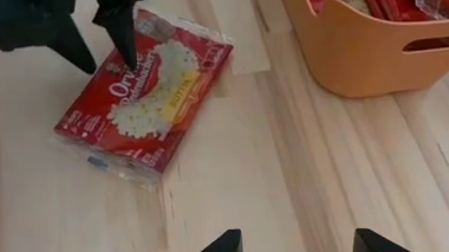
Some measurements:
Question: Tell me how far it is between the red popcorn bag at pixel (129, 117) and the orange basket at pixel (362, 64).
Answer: 21.0 centimeters

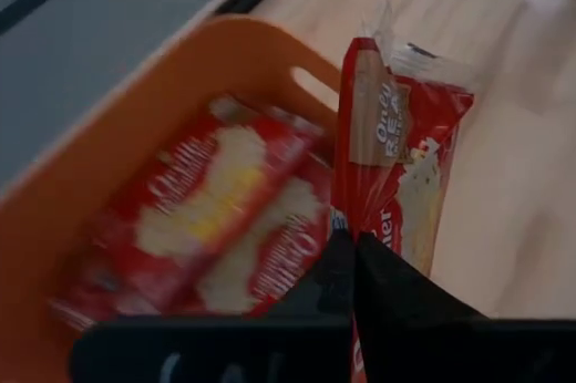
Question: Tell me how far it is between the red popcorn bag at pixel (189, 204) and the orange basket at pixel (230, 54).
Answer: 11.8 centimeters

